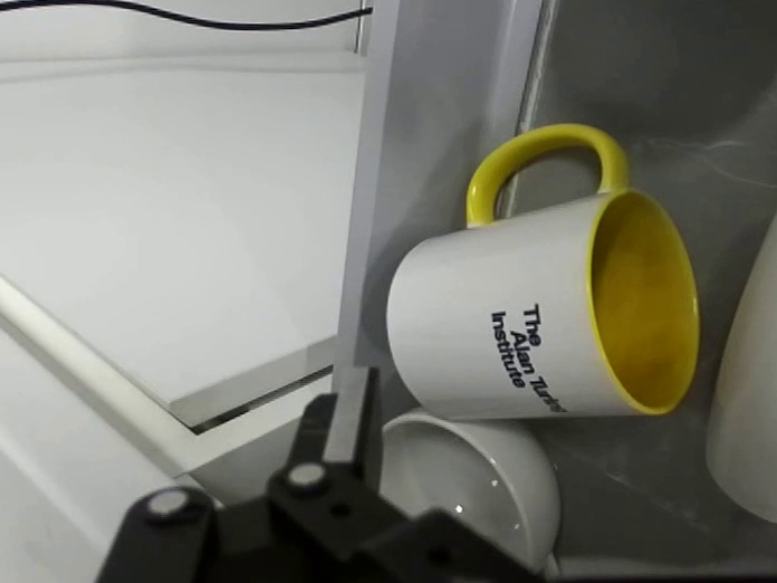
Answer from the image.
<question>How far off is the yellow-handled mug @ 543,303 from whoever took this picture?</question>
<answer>25.7cm.</answer>
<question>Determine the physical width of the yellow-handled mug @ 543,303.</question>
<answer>11.7cm.</answer>
